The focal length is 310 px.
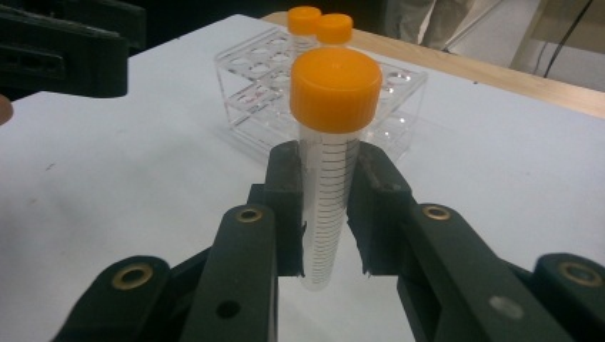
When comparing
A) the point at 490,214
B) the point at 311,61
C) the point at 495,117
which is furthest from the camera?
the point at 495,117

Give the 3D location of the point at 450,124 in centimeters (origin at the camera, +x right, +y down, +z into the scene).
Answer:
(14.4, -4.5, 30.1)

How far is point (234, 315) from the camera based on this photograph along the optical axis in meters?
0.050

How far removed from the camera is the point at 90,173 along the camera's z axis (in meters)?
0.269

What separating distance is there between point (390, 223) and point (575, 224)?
0.729ft

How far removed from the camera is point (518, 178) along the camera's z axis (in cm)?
24.9

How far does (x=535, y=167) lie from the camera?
0.258 metres

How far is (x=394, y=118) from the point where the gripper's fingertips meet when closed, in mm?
166

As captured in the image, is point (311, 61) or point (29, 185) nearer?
point (311, 61)

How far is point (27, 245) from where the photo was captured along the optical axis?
0.219 meters

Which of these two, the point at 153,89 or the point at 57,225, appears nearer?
the point at 57,225

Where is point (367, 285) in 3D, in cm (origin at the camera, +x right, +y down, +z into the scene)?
(4.0, 7.1, 19.2)

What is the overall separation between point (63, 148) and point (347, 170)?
12.66 inches

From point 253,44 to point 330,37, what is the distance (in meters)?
0.125

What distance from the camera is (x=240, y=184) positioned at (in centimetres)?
25.5

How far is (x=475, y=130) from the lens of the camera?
294 mm

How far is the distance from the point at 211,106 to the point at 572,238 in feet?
1.089

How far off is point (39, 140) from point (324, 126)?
0.357 metres

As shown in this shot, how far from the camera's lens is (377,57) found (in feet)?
1.332

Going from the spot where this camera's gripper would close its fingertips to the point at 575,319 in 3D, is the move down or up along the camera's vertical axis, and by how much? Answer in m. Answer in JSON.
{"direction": "down", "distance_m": 0.018}

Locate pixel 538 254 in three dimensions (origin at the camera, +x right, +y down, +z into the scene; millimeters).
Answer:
(156, 55, 202)

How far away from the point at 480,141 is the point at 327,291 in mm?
200

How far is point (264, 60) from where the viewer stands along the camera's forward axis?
259mm

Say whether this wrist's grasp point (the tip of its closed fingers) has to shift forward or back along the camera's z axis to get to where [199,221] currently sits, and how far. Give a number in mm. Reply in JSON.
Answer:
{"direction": "forward", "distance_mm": 118}

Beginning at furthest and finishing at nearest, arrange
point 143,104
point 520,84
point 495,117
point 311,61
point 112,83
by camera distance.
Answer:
point 520,84, point 143,104, point 495,117, point 112,83, point 311,61

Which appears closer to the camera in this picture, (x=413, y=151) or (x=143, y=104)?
(x=413, y=151)

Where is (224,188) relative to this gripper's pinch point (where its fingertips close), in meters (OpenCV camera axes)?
(-0.072, 0.008, 0.140)
